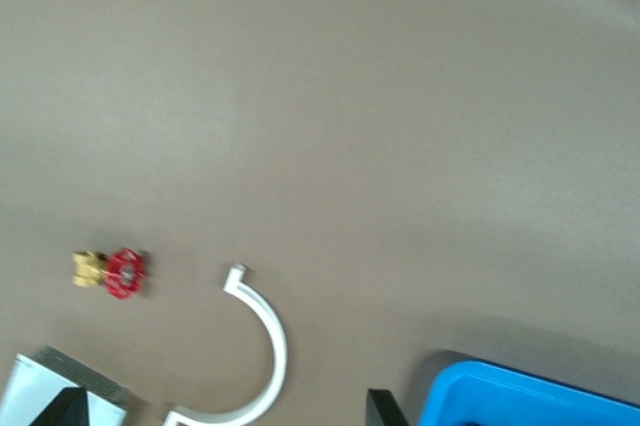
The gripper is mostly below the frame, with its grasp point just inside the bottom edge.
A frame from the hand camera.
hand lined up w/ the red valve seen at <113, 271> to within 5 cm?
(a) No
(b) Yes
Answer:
(a)
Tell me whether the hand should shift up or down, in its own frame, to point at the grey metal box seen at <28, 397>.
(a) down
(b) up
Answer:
(a)
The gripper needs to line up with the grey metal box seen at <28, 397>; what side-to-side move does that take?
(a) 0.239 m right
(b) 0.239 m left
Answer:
(b)
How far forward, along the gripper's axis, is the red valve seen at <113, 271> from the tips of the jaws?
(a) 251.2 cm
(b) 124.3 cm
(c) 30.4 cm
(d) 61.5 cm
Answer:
(c)
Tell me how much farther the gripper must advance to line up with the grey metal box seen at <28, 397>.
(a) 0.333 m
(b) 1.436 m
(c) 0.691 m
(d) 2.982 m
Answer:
(a)
